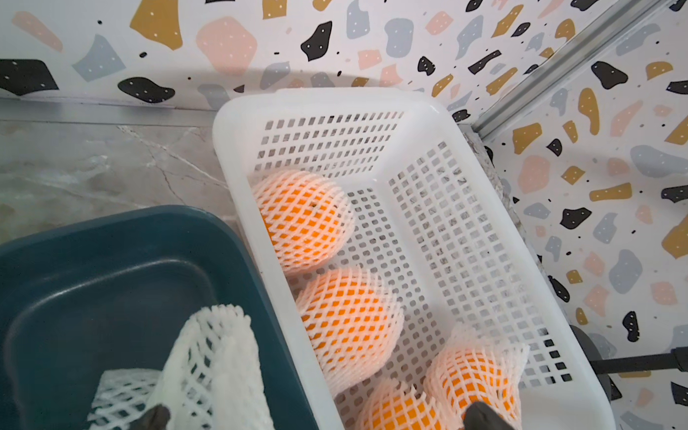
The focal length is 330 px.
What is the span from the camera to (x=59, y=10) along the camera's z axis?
0.222 meters

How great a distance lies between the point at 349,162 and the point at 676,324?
0.485 meters

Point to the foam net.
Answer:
(214, 387)

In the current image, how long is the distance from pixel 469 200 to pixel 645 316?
0.365 m

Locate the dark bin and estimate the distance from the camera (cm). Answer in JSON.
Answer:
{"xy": [51, 294], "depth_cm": 20.0}

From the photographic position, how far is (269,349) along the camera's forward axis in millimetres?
203

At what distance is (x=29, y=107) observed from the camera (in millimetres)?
262

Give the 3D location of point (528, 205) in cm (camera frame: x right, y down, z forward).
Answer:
(30.7, -1.3, 59.5)

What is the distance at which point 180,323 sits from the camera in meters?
0.239

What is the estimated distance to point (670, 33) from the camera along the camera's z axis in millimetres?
449

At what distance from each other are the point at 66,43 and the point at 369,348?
311 mm

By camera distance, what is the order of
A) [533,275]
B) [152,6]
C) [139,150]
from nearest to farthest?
[152,6]
[139,150]
[533,275]

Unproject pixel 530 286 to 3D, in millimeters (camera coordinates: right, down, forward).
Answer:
(169, 63, 320)

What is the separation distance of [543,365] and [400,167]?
22.6 centimetres

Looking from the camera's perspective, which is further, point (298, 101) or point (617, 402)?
point (617, 402)

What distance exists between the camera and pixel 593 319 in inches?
21.45

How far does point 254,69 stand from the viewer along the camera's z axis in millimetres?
336

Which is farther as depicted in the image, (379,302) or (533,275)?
(533,275)

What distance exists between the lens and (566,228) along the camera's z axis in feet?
1.829
